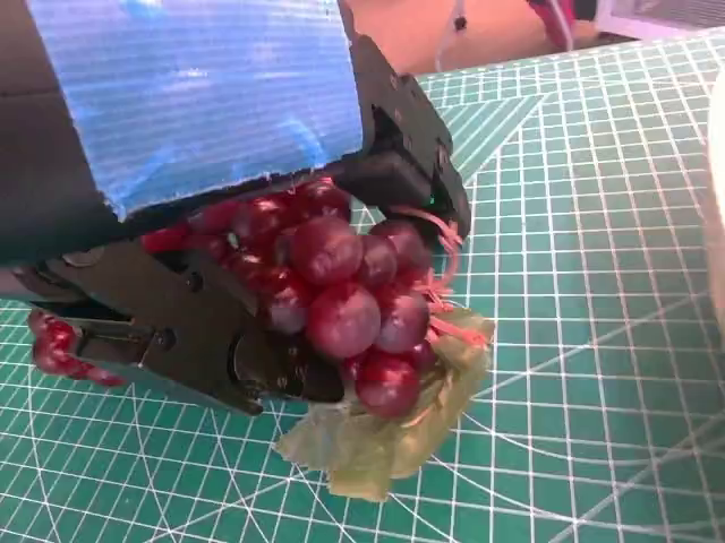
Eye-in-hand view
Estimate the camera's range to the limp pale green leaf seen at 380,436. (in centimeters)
11.4
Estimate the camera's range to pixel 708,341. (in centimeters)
12.2
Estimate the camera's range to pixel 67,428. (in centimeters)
15.8
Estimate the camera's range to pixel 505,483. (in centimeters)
11.1
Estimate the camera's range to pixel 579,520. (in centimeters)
10.2
